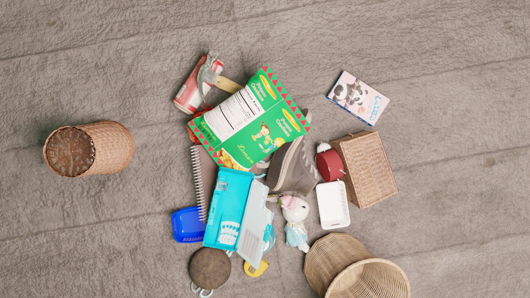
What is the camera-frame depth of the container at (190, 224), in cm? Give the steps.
Edges: (188, 206), (188, 243)
Real span parallel to the image plane ≈ 10.1 cm
Apparent span = 243 − 206 = 37 px
Focal length ≈ 380 px
Distance = focal length × real span ÷ apparent span = 380 × 10.1 ÷ 37 = 103.7 cm
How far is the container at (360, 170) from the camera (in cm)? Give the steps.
Edges: (350, 133), (373, 204)
Real span parallel to the image plane ≈ 20.4 cm
Apparent span = √((373 − 350)² + (204 − 133)²) = 75 px
Distance = focal length × real span ÷ apparent span = 380 × 20.4 ÷ 75 = 103.4 cm
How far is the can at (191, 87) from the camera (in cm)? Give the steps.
Edges: (218, 54), (181, 110)
Real span parallel to the image plane ≈ 18.5 cm
Apparent span = √((218 − 181)² + (110 − 54)²) = 67 px
Distance = focal length × real span ÷ apparent span = 380 × 18.5 ÷ 67 = 104.9 cm
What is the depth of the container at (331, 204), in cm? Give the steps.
Edges: (330, 181), (337, 228)
Real span parallel to the image plane ≈ 13.2 cm
Apparent span = √((337 − 330)² + (228 − 181)²) = 48 px
Distance = focal length × real span ÷ apparent span = 380 × 13.2 ÷ 48 = 104.5 cm
